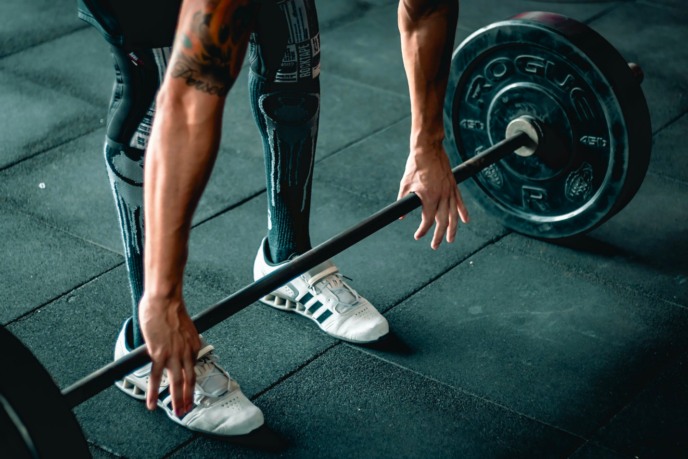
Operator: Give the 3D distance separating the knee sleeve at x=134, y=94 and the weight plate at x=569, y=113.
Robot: 0.95m.
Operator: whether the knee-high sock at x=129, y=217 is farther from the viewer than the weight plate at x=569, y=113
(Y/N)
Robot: N.
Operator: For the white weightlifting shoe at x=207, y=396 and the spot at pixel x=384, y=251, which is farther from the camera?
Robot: The spot at pixel x=384, y=251.
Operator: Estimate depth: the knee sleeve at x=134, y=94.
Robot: 1.79m.
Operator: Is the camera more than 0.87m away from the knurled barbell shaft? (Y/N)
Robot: Y.
